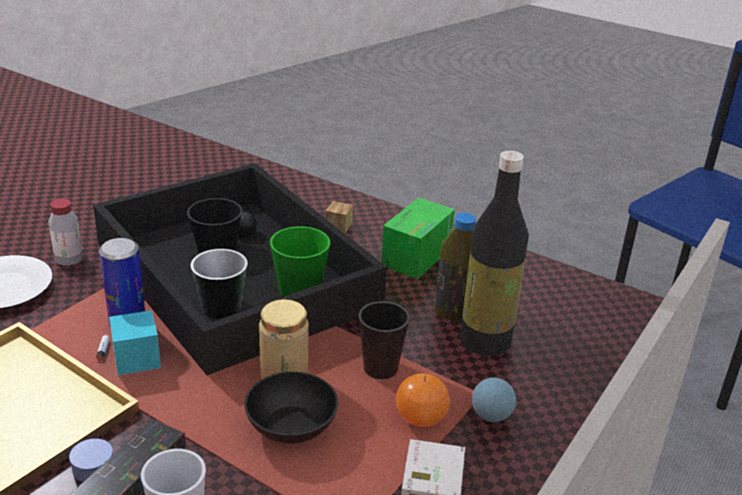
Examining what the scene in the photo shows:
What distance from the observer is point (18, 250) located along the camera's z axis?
145.6cm

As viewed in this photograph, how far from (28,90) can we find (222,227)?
0.887 metres

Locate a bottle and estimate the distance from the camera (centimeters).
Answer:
[496, 265], 119.7 centimeters

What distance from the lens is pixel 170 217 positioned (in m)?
1.525

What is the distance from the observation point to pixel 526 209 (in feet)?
10.955

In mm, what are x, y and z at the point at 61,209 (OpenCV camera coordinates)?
(-483, -58, 1382)

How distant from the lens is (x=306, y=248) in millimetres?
1392

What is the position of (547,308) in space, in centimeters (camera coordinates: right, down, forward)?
(27.6, 9.6, 138.4)

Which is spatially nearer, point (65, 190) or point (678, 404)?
point (65, 190)

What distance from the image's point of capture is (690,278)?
1.187 m

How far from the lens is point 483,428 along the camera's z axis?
1150 mm

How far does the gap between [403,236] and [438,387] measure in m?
0.354

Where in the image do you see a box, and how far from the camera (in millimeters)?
(416, 237), 1401 millimeters

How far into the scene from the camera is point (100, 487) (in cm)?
98.6

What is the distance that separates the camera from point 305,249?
139.2cm

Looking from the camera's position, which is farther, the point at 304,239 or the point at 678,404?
the point at 678,404

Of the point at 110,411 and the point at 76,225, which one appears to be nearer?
the point at 110,411

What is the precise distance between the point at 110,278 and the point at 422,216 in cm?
51.0

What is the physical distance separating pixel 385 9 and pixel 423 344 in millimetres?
3775
